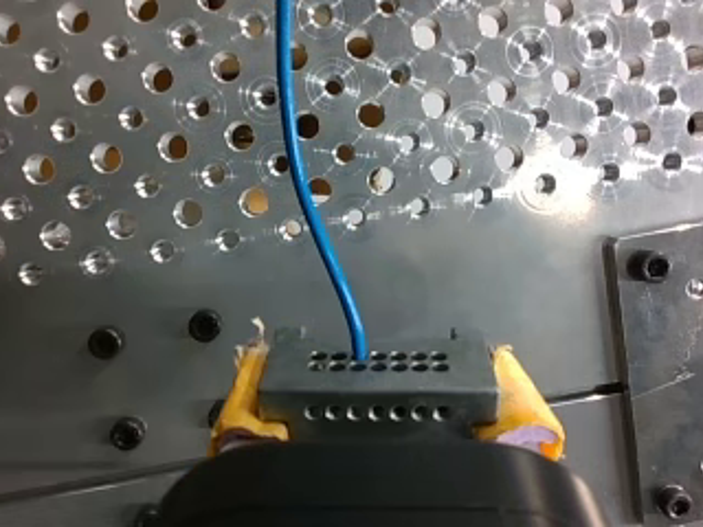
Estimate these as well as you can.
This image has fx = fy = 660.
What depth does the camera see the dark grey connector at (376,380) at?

~11.1 cm

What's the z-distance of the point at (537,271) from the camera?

~20.9 cm

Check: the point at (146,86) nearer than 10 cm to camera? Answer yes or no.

no

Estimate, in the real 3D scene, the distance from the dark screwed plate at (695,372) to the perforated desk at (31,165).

~21.5 cm

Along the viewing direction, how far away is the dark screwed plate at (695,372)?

~21.0 cm

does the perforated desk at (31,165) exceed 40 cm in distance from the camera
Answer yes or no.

no

